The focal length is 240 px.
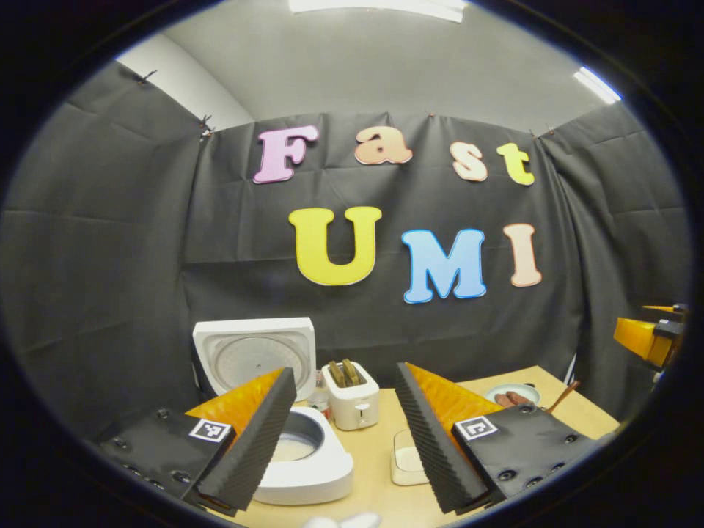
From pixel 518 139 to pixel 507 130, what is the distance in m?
0.083

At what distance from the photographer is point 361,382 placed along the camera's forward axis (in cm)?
63.4

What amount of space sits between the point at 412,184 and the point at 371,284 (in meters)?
0.509

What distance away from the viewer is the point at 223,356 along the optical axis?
16.75 inches

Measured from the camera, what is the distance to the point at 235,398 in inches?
3.65

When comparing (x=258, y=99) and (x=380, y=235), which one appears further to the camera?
(x=258, y=99)

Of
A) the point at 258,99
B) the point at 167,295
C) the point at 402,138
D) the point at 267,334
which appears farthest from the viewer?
the point at 258,99

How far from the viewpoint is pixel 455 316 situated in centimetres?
88.7

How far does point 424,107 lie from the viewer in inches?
68.16

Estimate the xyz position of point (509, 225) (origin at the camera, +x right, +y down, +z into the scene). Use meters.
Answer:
(0.726, -0.203, 0.889)

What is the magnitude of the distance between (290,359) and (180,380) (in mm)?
749

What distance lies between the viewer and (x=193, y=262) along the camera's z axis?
2.999 ft

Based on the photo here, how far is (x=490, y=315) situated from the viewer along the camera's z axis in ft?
2.867

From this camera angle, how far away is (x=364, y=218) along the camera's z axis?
925 mm

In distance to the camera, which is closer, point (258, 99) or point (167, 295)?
point (167, 295)

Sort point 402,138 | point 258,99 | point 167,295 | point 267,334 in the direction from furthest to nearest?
point 258,99 > point 402,138 > point 167,295 > point 267,334

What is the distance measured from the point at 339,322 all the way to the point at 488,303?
649mm

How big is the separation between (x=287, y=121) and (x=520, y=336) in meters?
1.739

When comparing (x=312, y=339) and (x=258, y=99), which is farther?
(x=258, y=99)

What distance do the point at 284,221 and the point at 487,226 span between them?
0.888 meters

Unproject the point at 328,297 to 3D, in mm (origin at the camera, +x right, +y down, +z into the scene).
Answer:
(-94, 150, 914)

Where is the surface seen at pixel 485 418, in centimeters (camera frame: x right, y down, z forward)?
(5.5, 7.0, 6.3)

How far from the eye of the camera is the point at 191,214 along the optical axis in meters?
0.937
